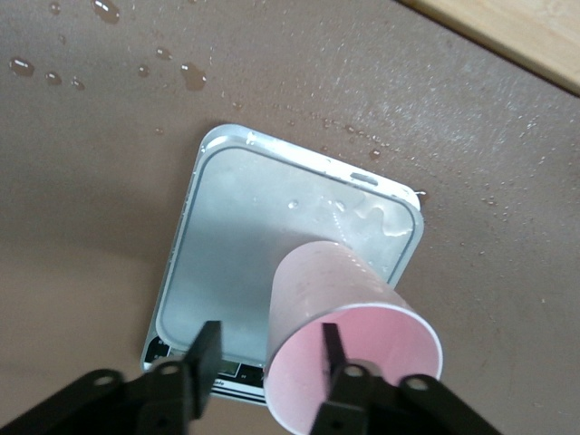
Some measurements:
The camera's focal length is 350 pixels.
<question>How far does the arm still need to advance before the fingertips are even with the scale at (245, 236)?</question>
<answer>4.8 centimeters</answer>
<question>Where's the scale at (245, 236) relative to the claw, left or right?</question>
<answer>left</answer>
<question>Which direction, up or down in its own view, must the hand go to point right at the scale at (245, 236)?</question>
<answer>up</answer>
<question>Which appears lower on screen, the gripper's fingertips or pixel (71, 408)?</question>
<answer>pixel (71, 408)</answer>
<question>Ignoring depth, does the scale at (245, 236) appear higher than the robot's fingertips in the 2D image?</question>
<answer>yes</answer>
